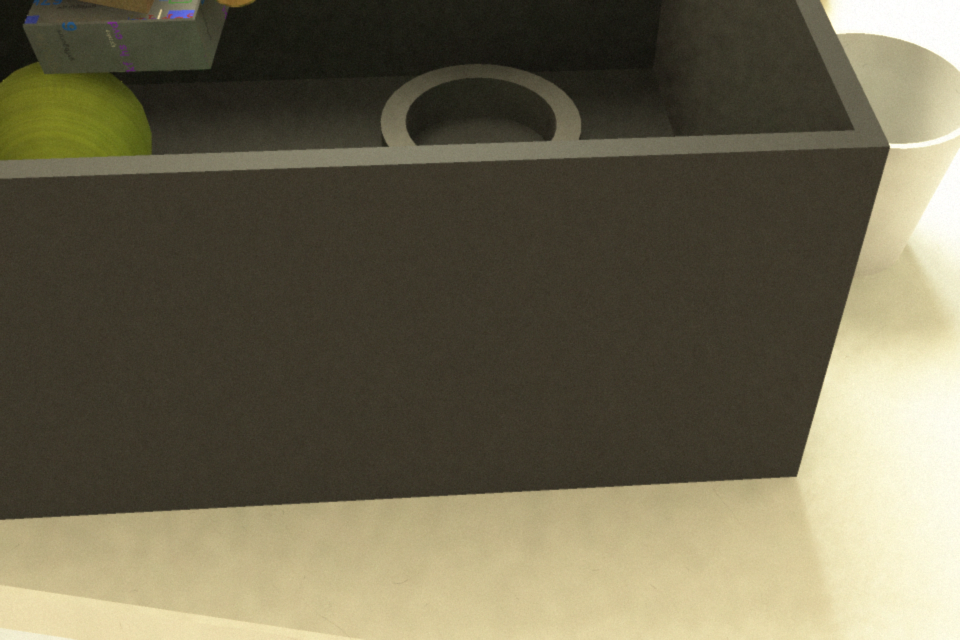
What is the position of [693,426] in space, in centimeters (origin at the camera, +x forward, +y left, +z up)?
(54.7, -8.4, -4.2)

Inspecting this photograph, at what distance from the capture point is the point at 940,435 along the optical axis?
1.948 feet

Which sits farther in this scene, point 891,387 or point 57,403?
point 891,387

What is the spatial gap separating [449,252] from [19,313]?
14.8 cm

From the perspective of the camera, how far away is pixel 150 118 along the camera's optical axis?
73.6 centimetres

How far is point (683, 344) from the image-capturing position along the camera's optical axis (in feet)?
1.687

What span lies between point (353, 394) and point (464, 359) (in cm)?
4.4

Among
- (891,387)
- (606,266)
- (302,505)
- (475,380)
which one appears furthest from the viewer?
(891,387)

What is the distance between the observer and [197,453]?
1.750 ft

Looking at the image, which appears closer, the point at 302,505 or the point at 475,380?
the point at 475,380

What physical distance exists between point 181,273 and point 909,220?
0.344 m

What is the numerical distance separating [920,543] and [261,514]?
262mm

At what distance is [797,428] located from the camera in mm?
554

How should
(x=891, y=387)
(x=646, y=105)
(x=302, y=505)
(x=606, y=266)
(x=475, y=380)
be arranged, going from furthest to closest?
1. (x=646, y=105)
2. (x=891, y=387)
3. (x=302, y=505)
4. (x=475, y=380)
5. (x=606, y=266)

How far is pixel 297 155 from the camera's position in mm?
446

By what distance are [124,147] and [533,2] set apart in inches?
9.32

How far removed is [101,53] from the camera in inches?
24.19

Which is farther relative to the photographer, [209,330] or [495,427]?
[495,427]

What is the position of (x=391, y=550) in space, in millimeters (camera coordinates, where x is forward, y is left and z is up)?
(545, 35, -90)

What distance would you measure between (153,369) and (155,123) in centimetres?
26.8

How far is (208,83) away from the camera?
760mm

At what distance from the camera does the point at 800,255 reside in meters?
0.487

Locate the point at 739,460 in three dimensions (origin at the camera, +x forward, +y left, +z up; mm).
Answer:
(565, -105, -57)
